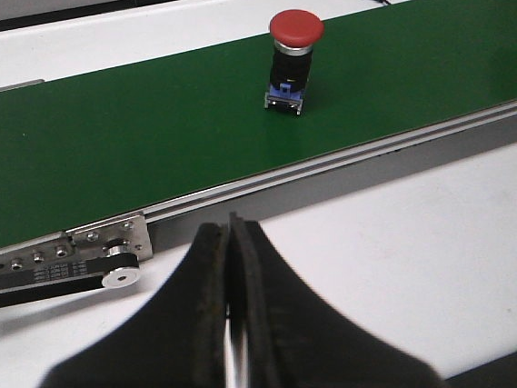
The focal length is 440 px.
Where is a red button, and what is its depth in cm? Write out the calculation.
Position in the image: (295, 28)
Edges: (269, 29), (323, 29)
Size in pixels = 323 - 269 = 54 px
Actual size ~ 3.5 cm
Depth = focal length * actual size / size in pixels = 440 * 3.5 / 54 = 28.5 cm
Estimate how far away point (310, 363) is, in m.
0.060
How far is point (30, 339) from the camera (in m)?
0.323
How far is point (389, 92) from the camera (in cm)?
37.4
